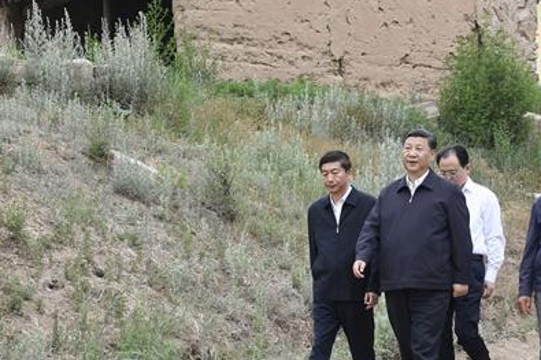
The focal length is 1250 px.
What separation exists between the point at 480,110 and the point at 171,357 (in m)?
9.73

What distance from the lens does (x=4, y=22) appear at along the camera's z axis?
22.8 metres

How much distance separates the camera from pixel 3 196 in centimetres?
1175

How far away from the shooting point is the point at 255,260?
12463 millimetres

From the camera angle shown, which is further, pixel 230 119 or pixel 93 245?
pixel 230 119

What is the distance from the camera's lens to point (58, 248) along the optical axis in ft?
36.9

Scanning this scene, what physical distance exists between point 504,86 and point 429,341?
1054 centimetres

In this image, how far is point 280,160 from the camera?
15071 millimetres

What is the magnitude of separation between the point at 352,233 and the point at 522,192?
8.80 m

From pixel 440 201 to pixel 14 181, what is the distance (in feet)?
16.8

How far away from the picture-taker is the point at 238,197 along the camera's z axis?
1343cm

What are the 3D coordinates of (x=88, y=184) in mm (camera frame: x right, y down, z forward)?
(-1854, 45, 12751)

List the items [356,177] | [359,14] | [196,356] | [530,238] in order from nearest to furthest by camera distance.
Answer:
[530,238]
[196,356]
[356,177]
[359,14]

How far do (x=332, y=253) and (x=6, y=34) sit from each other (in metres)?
14.9

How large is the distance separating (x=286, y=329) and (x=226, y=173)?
7.86 feet

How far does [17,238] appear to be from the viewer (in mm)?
11134

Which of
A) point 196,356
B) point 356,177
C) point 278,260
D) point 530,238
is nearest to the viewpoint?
point 530,238

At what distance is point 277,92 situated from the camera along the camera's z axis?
1798 cm

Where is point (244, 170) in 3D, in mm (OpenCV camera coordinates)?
(-297, -107, 14325)

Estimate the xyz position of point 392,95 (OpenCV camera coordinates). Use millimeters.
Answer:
(1925, -1335, 19771)

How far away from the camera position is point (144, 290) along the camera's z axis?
36.5 feet

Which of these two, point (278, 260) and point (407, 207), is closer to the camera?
point (407, 207)

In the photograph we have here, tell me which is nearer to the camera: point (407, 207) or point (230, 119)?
point (407, 207)
